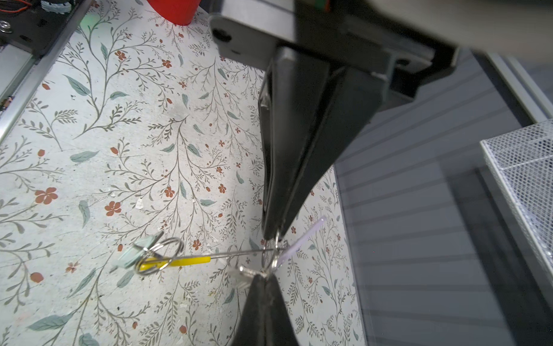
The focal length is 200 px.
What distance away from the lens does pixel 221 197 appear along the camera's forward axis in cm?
37.3

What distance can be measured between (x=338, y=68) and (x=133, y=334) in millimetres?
325

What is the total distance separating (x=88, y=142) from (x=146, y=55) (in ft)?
0.649

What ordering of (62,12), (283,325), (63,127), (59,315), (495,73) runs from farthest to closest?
(495,73), (62,12), (63,127), (59,315), (283,325)

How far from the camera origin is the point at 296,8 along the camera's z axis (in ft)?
0.230

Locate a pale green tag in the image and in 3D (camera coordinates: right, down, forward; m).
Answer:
[129,256], at (-0.188, 0.100, 0.250)

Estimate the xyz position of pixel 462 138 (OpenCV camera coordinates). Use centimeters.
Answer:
(46.6, -8.3, 53.7)

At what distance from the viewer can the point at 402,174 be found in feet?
2.018

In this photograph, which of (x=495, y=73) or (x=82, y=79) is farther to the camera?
(x=495, y=73)

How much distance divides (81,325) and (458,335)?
2.164 feet

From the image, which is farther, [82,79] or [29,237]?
[82,79]

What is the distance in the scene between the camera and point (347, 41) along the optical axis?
0.074 metres

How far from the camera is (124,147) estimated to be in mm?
286

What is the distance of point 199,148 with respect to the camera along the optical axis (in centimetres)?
37.5

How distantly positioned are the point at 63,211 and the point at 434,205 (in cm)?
72.3

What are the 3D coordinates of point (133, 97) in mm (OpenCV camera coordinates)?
(-236, -116, 320)

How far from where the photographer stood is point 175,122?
0.358 m

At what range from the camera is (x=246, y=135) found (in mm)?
476
